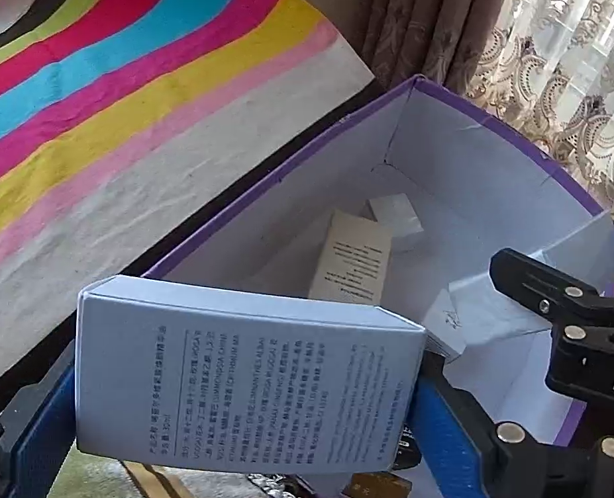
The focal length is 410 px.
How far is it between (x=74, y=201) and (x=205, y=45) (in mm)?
200

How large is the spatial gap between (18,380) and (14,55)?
1.111 feet

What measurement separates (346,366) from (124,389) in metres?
0.051

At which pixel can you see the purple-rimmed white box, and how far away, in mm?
(284, 168), 255 mm

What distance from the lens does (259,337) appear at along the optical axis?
88 mm

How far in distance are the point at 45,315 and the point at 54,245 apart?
45 mm

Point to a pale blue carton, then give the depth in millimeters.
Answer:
(243, 390), 87 millimeters

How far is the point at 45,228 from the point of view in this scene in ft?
0.680

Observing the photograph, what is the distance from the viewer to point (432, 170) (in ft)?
1.303

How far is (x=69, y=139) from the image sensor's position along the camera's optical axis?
0.248 meters

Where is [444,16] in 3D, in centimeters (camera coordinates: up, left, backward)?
(51.0, -32.8, -77.7)

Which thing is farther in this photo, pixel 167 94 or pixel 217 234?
pixel 167 94

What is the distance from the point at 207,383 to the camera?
0.280 feet

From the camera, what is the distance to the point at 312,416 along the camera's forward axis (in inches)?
3.59

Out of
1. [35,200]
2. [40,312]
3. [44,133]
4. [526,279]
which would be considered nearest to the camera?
[526,279]

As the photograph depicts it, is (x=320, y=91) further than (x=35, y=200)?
Yes

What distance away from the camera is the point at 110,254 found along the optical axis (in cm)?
20.7

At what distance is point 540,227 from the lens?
1.140 feet

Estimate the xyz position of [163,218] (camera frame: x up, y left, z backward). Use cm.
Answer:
(1.7, 8.3, -22.6)
